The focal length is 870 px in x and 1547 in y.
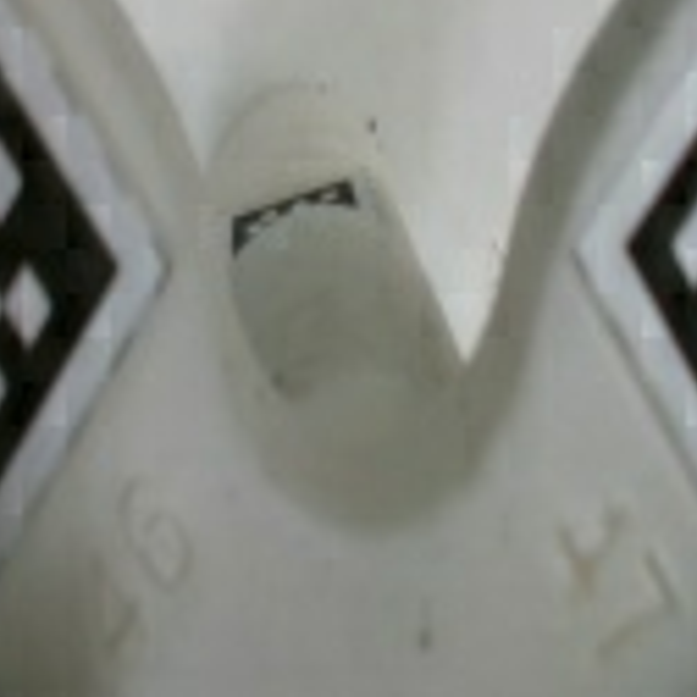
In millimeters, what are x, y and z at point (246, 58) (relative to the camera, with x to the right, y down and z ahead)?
(-20, -32, 168)

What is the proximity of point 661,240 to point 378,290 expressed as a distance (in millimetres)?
50

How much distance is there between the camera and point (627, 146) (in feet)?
0.200

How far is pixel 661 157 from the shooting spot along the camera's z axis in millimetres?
61

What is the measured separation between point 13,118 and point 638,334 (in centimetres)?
4.4

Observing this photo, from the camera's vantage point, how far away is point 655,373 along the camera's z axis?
64 mm

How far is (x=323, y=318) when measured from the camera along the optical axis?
102mm

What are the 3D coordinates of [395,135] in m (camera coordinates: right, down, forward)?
(0.009, -0.024, 0.174)

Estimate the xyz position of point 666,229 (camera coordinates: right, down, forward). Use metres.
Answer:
(0.022, -0.005, 0.062)

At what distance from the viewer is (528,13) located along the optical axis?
17.3 centimetres

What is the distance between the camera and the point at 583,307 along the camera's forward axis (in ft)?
0.207

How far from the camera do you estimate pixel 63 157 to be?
59mm

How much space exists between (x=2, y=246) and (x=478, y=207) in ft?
0.427

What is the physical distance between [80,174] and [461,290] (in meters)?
0.130

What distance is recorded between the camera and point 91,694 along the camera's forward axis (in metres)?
0.068

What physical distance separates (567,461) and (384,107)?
112mm

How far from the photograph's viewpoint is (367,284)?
109mm
